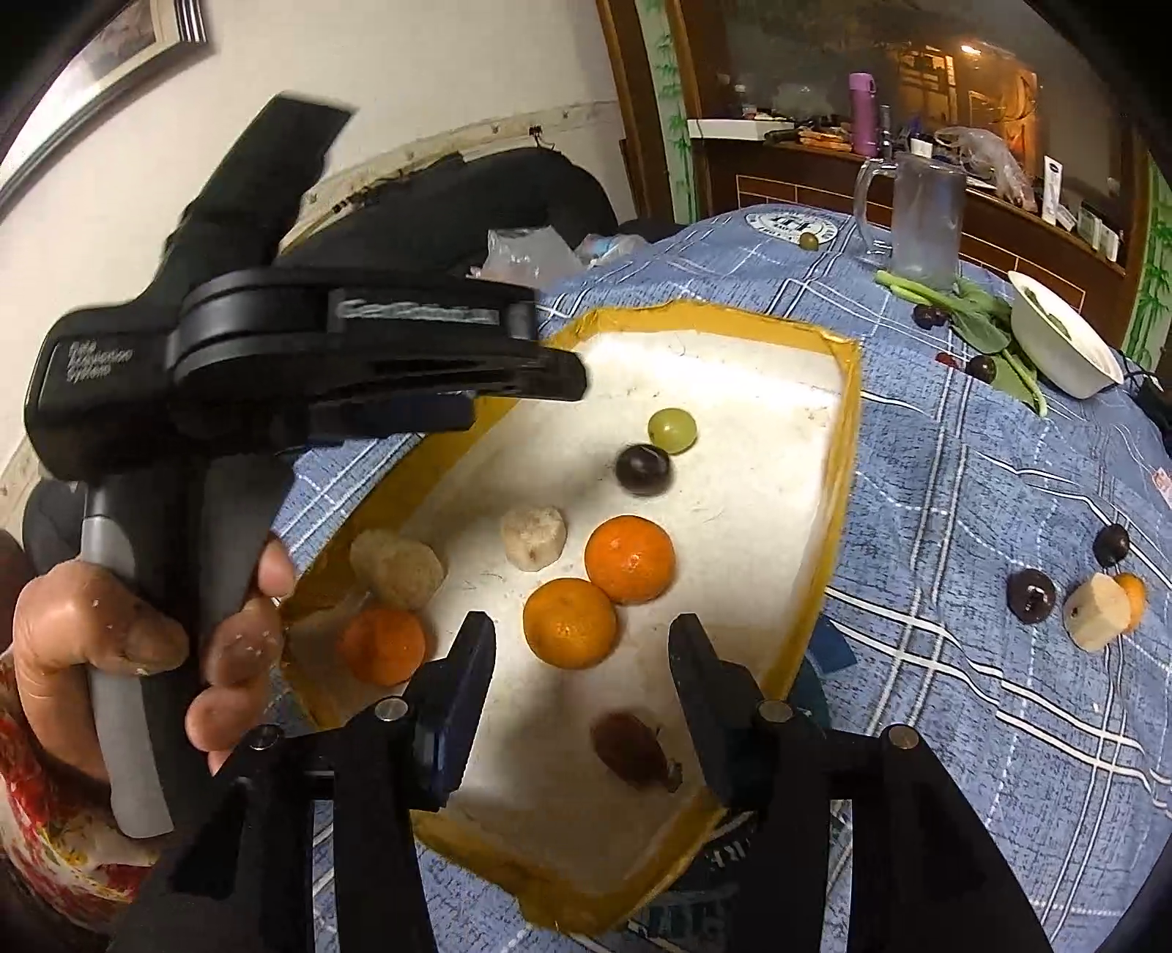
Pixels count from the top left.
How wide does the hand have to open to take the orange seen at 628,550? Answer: around 0.035 m
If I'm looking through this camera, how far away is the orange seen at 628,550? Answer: around 0.170 m
